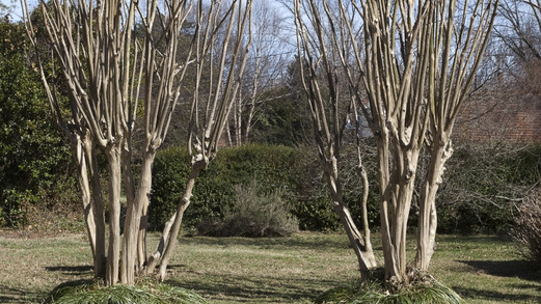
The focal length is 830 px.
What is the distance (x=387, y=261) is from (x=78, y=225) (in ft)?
35.8

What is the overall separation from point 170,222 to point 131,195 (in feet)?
4.54

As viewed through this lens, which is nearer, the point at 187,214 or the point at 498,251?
the point at 498,251

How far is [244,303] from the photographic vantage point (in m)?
8.65

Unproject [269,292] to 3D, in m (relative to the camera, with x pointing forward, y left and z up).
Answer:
(9.66, 0.01, -1.63)

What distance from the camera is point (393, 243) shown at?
8194 millimetres

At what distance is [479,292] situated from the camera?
32.0ft

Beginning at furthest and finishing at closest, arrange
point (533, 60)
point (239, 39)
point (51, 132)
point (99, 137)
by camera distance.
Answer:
1. point (533, 60)
2. point (51, 132)
3. point (239, 39)
4. point (99, 137)

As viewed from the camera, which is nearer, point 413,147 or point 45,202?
point 413,147

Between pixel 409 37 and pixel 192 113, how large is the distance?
258 cm

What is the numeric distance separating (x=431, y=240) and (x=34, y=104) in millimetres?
10887

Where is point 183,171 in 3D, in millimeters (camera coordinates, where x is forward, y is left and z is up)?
(18451, 1951, -442)

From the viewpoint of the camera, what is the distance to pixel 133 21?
795cm

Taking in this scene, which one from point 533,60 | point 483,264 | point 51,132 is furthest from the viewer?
point 533,60

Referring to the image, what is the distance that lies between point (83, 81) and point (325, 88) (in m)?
15.1

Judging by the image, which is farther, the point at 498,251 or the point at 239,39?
the point at 498,251

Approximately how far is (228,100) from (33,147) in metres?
9.46

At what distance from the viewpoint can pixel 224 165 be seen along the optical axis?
18.4 meters

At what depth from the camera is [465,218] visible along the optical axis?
1821 centimetres

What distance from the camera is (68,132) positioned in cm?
846

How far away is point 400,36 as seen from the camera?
8.47 meters

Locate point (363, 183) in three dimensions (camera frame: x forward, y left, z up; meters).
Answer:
(9.45, -1.06, -0.35)

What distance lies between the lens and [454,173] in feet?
54.5
